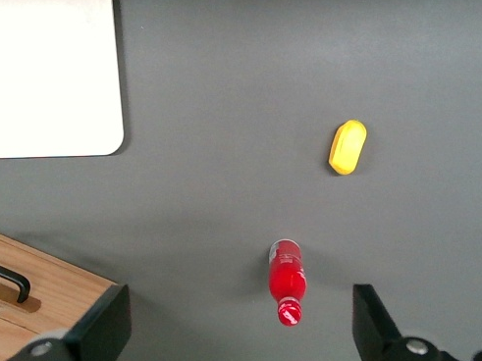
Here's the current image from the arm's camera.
Depth of the bottle from the viewer? Give it in m. -> 0.487 metres
The bottle left of the gripper? Answer yes or no. -> no
